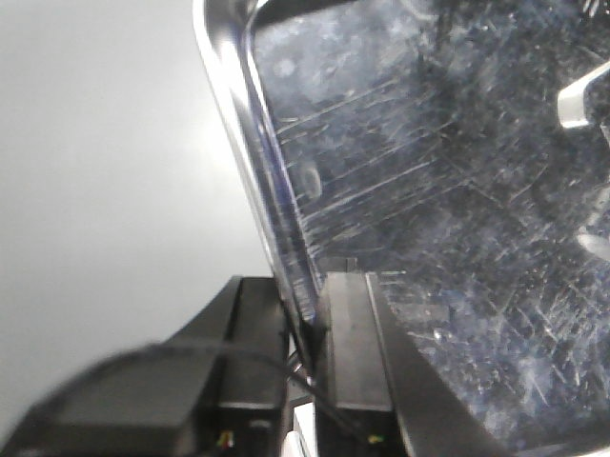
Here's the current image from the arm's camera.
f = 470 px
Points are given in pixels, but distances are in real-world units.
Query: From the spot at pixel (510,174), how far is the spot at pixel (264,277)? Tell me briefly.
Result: 113 mm or so.
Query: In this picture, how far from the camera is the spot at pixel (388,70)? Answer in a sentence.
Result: I'd estimate 175 mm.
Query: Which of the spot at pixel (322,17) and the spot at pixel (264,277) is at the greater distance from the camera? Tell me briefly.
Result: The spot at pixel (322,17).
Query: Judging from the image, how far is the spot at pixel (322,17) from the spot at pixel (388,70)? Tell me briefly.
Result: roughly 31 mm
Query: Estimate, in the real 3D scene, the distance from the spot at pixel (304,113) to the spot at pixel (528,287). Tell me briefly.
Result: About 109 mm, straight-line.
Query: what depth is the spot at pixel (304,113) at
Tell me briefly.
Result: Depth: 173 mm.
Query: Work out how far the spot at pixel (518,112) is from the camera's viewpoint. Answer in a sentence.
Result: It's roughly 181 mm from the lens.
